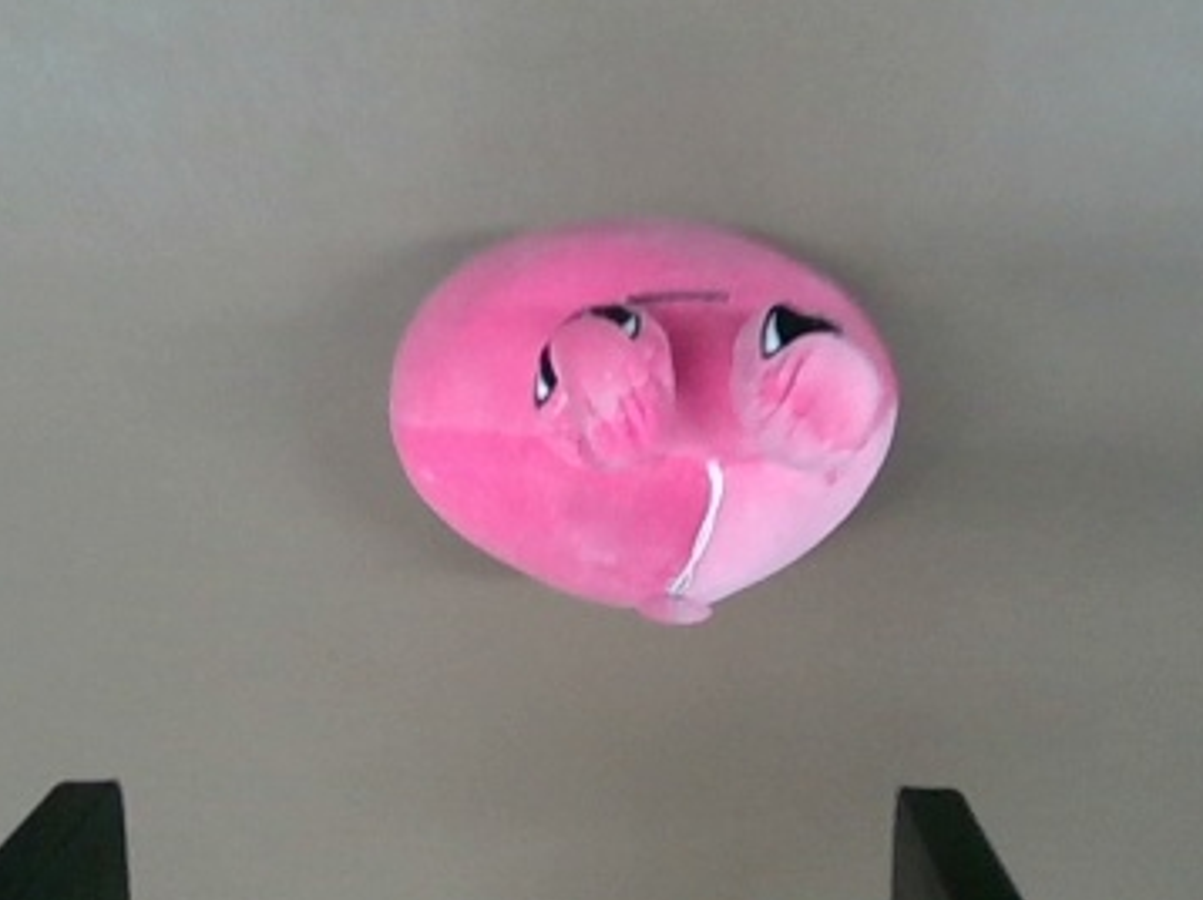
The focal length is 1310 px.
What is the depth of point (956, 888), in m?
0.126
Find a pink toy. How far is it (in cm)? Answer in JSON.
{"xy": [643, 408], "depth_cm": 38.8}
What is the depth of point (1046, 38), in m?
0.551
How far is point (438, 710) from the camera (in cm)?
59.1
